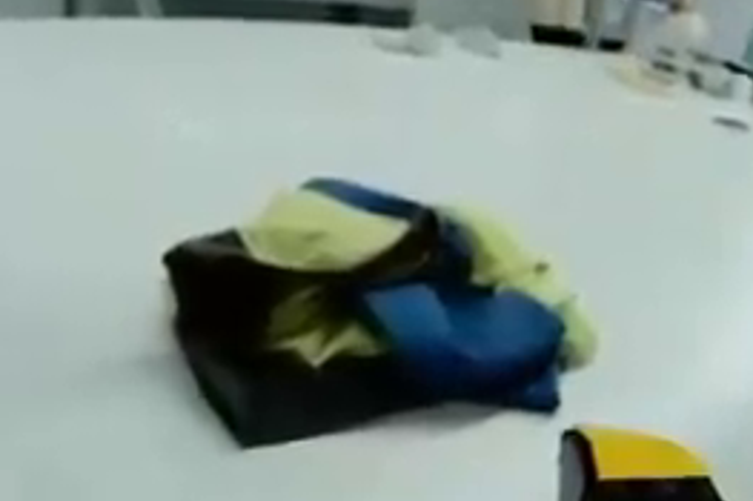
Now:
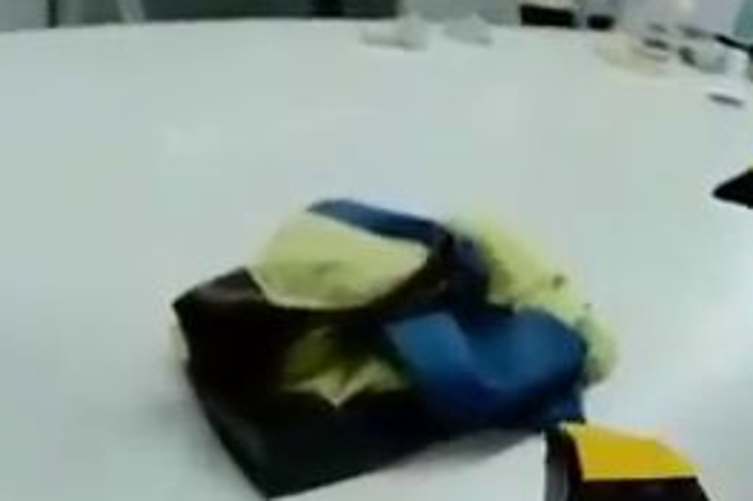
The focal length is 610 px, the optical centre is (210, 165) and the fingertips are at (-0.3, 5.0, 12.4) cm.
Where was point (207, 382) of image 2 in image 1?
[192, 333]
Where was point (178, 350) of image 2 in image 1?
[167, 304]
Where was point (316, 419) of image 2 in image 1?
[295, 376]
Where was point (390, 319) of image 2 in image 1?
[371, 287]
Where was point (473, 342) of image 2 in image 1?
[452, 315]
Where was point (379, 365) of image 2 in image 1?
[358, 330]
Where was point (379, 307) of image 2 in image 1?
[361, 274]
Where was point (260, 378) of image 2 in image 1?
[244, 335]
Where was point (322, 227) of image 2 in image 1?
[312, 202]
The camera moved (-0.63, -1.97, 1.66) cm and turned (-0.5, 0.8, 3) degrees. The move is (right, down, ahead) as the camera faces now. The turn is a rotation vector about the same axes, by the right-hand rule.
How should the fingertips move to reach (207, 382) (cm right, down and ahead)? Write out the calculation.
Match in image 1: (192, 333)
Lens distortion: too large to triangulate
Depth by eye ~ 25.9 cm
Right of the camera ~ -0.1 cm
Down from the camera ~ 9.7 cm
From the fingertips = (right, down, depth) - fingertips = (-0.1, 9.7, 25.9) - (-0.3, 5.0, 12.4) = (0.2, 4.7, 13.5) cm
Would closing now pinch that exact spot? no
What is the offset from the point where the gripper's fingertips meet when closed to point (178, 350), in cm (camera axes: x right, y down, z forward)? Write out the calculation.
Match in image 1: (167, 304)
Lens distortion: too large to triangulate
Depth by eye ~ 30.8 cm
Right of the camera ~ -1.7 cm
Down from the camera ~ 9.7 cm
From the fingertips = (right, down, depth) - fingertips = (-1.7, 9.7, 30.8) - (-0.3, 5.0, 12.4) = (-1.4, 4.7, 18.4) cm
Would closing now pinch that exact spot? no
